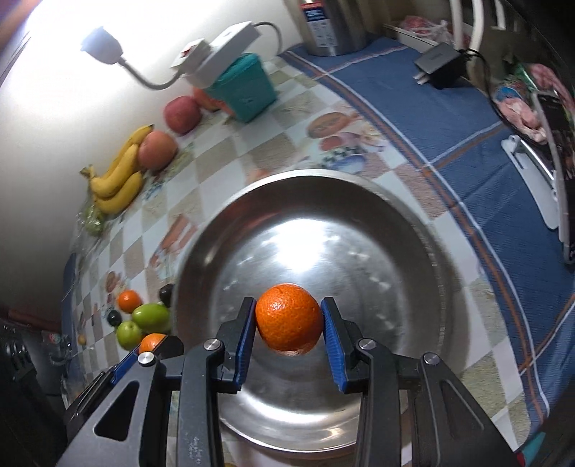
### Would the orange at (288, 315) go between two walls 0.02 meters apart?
Nope

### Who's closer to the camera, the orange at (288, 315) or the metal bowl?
orange

